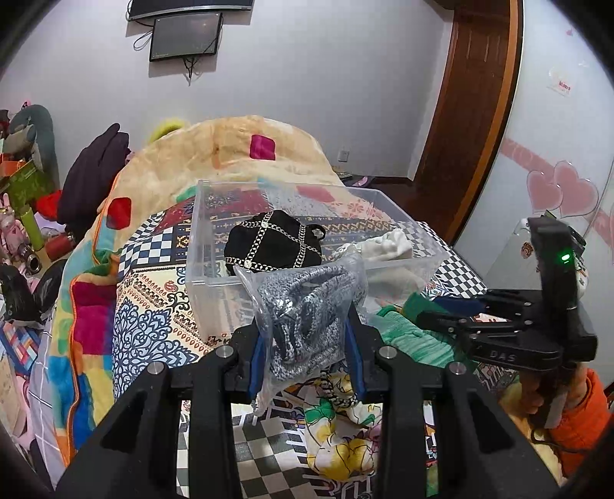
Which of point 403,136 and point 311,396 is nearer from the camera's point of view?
point 311,396

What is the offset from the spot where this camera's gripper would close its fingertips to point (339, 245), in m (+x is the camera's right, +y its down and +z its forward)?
(0.045, -0.038, 0.201)

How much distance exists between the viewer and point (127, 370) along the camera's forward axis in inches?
5.22

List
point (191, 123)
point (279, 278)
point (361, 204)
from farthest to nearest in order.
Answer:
point (191, 123)
point (361, 204)
point (279, 278)

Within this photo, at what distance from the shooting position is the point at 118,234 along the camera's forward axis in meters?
0.429

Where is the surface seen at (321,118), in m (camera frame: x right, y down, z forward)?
(0.097, -0.933, 1.522)

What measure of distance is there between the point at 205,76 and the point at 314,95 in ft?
2.430

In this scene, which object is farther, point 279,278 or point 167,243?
point 167,243

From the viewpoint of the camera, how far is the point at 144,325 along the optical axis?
172 millimetres

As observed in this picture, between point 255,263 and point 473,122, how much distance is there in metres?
2.115

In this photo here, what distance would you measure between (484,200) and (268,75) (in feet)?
4.859

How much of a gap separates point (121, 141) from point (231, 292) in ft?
2.866

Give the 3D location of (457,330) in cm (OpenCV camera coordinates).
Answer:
(12.0, 6.6, 15.2)

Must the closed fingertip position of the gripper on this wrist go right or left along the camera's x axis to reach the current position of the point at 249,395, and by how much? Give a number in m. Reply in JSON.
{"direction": "left", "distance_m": 0.019}

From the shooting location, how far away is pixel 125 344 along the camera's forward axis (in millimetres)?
150

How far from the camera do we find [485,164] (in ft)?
3.056

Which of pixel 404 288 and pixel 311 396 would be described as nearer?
pixel 311 396

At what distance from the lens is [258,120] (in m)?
0.708

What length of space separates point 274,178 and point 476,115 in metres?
1.876

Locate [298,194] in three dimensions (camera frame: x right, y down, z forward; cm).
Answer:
(-1.2, -7.1, 30.5)

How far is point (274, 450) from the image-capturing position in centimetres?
12.0

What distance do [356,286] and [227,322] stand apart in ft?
0.360

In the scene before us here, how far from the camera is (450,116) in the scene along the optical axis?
1.584 meters

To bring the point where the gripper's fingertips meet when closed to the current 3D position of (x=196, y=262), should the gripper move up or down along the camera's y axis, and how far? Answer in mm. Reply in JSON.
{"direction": "up", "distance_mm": 25}

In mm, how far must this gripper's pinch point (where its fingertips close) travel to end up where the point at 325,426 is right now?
99

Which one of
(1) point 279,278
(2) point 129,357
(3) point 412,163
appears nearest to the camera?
(1) point 279,278

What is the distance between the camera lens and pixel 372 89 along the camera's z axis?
1.479 m
